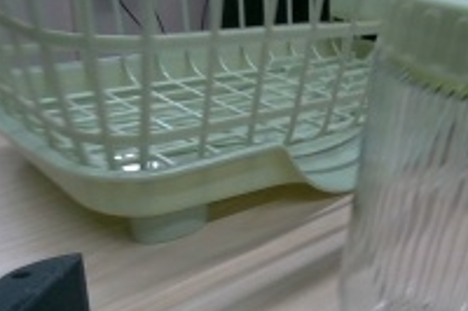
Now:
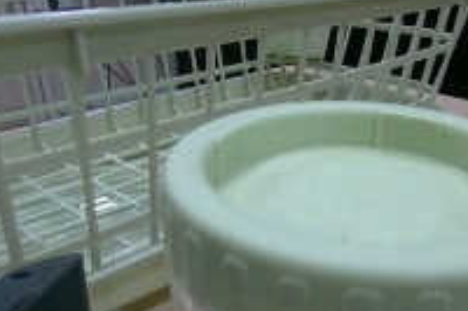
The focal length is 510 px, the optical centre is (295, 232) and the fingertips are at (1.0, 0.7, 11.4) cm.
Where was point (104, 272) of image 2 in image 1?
[207, 161]
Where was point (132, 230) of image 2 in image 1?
[234, 127]
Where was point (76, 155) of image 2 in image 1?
[207, 43]
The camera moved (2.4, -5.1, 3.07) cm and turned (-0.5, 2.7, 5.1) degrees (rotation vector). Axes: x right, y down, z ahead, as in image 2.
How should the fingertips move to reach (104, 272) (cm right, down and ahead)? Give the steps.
Same point in image 1: (207, 161)
Lens distortion: small
Corrected for the turn = (207, 161) rotated by (0.5, -2.7, -5.1) degrees = (176, 165)
Disparity in y = 165 − 272 = -107 px
Pixels from centre = 165 − 232 = -67 px
Depth = (focal length × move down − pixels from centre × move ahead) ÷ disparity = (510 × (-5.1) − (-67) × 3.07) ÷ (-107) = (-2601 − (-205.69)) ÷ (-107) = -2395.31 ÷ (-107) = 22.4 cm
Right of the camera = (x − centre x) × depth ÷ focal length = (104 − 295) × 22.4 ÷ 510 = -8.4 cm
Down from the camera = (y − centre y) × depth ÷ focal length = (272 − 232) × 22.4 ÷ 510 = 1.8 cm
Offset = (right, down, depth) − fingertips = (-8.4, 1.8, 22.4) − (1.0, 0.7, 11.4) = (-9.4, 1.1, 11.0) cm
If I closed now, would that point be between the fingertips? no
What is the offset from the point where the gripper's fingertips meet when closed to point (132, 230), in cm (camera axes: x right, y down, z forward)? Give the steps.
Same point in image 1: (234, 127)
Lens distortion: small
Corrected for the turn = (234, 127) rotated by (0.5, -2.7, -5.1) degrees = (200, 129)
Disparity in y = 129 − 230 = -101 px
Pixels from centre = 129 − 232 = -103 px
Depth = (focal length × move down − pixels from centre × move ahead) ÷ disparity = (510 × (-5.1) − (-103) × 3.07) ÷ (-101) = (-2601 − (-316.21)) ÷ (-101) = -2284.79 ÷ (-101) = 22.6 cm
Right of the camera = (x − centre x) × depth ÷ focal length = (132 − 295) × 22.6 ÷ 510 = -7.2 cm
Down from the camera = (y − centre y) × depth ÷ focal length = (230 − 232) × 22.6 ÷ 510 = -0.1 cm
Offset = (right, down, depth) − fingertips = (-7.2, -0.1, 22.6) − (1.0, 0.7, 11.4) = (-8.2, -0.8, 11.2) cm
If I closed now, would that point be between the fingertips? no
